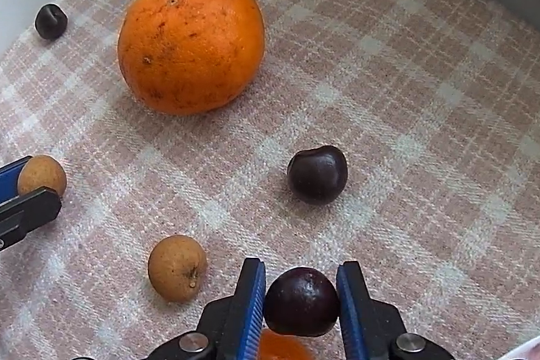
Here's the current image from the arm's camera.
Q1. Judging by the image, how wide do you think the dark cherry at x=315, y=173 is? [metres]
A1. roughly 0.025 metres

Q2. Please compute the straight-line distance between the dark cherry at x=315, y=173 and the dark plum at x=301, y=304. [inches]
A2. roughly 2.2 inches

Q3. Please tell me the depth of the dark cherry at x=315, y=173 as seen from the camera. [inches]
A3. roughly 5.8 inches

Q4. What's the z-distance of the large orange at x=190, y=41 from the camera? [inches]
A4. roughly 5.6 inches

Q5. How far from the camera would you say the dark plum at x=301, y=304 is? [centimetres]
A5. roughly 10.7 centimetres

